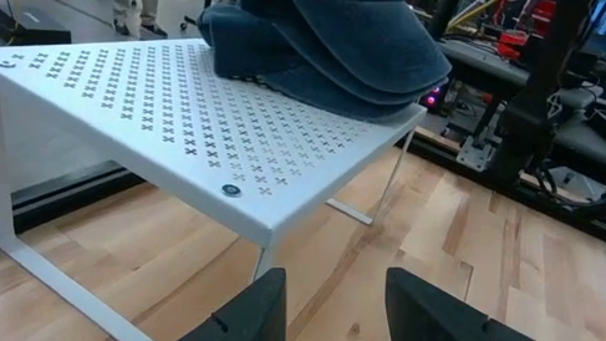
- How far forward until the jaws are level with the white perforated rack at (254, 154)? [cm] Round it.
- 13 centimetres
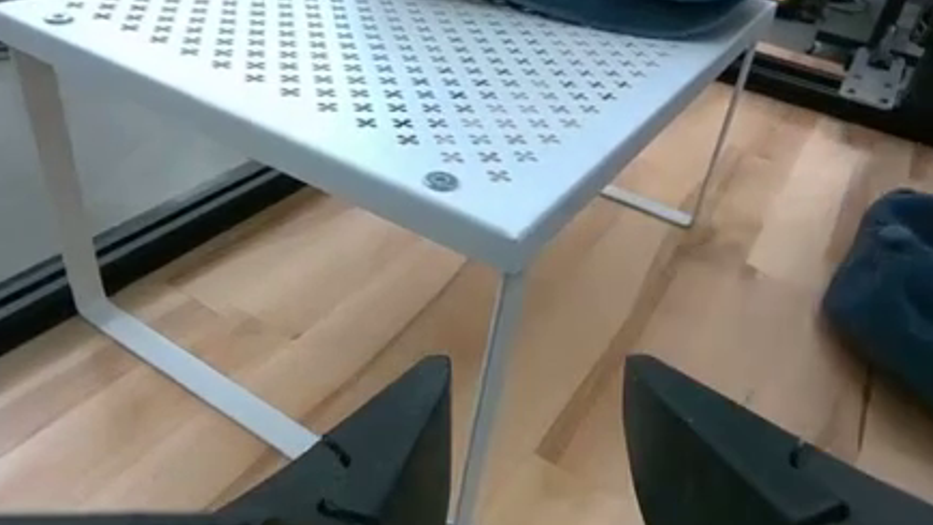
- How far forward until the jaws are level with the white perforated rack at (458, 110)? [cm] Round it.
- 13 centimetres
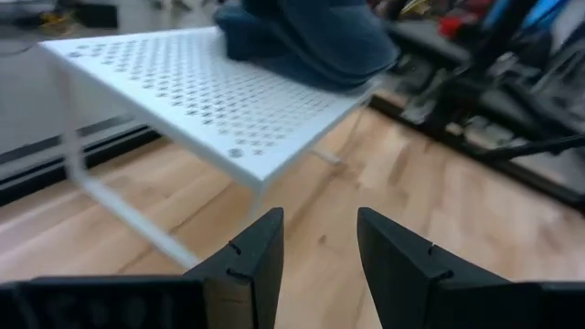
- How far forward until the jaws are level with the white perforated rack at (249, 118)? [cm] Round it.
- 15 centimetres
